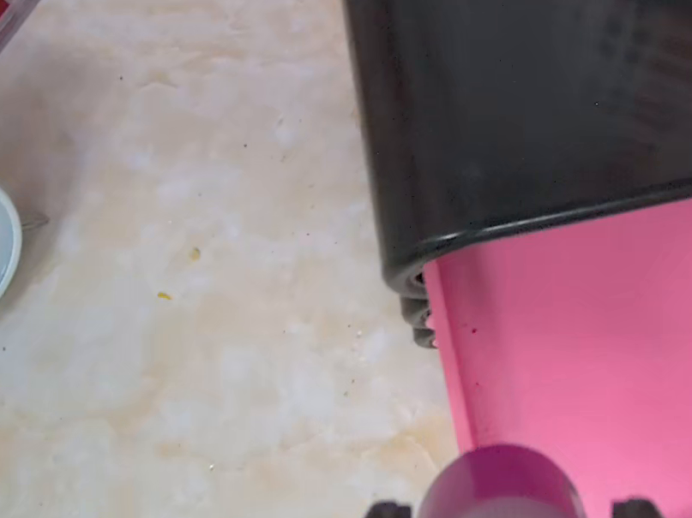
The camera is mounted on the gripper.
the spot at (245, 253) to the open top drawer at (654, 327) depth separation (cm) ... 18.2
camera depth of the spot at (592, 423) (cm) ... 20.6
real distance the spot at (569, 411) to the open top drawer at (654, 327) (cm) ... 4.5
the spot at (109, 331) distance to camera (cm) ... 38.9
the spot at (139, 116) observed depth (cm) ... 42.9
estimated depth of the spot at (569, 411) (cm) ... 20.7
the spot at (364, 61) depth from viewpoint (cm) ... 20.5
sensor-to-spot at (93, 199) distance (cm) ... 41.7
